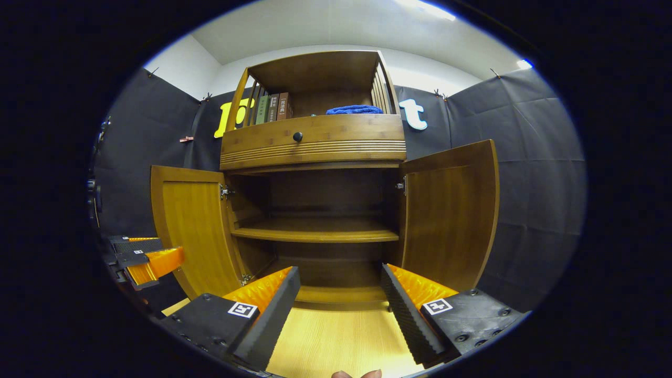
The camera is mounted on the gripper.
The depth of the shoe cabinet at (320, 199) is 32.3 inches.
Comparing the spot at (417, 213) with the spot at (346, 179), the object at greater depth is the spot at (346, 179).
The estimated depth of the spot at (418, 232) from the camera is 13.9 inches.
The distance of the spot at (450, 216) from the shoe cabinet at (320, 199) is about 25.4 inches.
